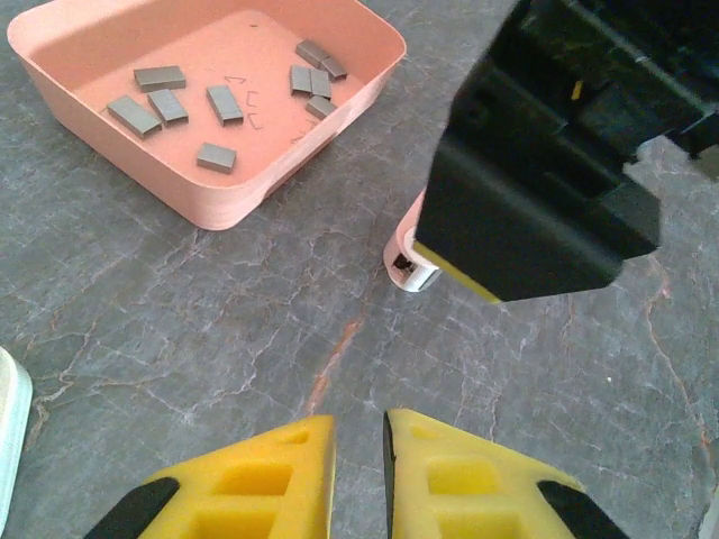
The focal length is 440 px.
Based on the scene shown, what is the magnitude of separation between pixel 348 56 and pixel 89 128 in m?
0.176

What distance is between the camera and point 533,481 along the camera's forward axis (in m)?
0.062

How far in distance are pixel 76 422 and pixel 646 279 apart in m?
0.340

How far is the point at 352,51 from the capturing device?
0.299m

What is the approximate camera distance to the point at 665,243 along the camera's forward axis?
12.96 inches

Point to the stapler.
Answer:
(407, 255)

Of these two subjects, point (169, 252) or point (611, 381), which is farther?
point (611, 381)

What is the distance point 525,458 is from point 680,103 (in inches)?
3.06

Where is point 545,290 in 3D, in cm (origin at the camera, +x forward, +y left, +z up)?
(12.8, -5.5, -0.6)

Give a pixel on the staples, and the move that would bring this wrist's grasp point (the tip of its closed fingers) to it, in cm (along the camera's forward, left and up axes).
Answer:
(224, 103), offset (16.2, 7.7, 13.1)

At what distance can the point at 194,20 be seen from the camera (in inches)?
11.11

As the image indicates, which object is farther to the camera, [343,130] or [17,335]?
[343,130]

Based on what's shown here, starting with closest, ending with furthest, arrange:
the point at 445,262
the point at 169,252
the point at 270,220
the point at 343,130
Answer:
the point at 445,262, the point at 169,252, the point at 270,220, the point at 343,130

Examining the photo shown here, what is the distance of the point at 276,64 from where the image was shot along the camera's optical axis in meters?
0.293

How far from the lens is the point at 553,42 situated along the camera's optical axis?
92mm

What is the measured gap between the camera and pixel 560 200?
111 millimetres

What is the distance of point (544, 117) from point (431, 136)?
218mm

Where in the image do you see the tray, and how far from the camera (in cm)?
(242, 191), 19.2 cm

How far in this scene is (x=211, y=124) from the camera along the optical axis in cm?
25.1

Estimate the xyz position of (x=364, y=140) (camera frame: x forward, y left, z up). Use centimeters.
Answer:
(28.5, -0.7, 8.4)
